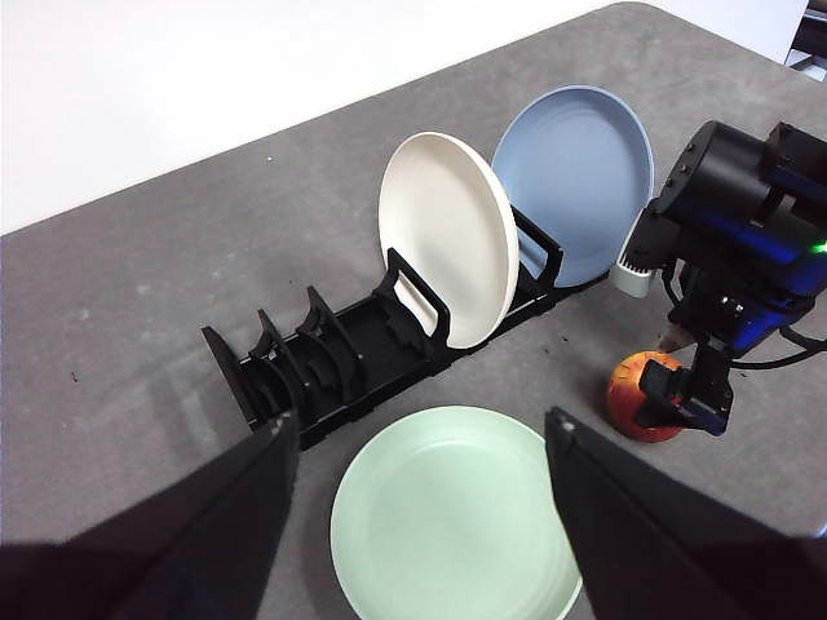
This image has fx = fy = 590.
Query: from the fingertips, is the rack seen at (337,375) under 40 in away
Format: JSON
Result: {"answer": true}
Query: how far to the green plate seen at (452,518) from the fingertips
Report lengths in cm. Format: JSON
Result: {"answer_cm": 37.8}
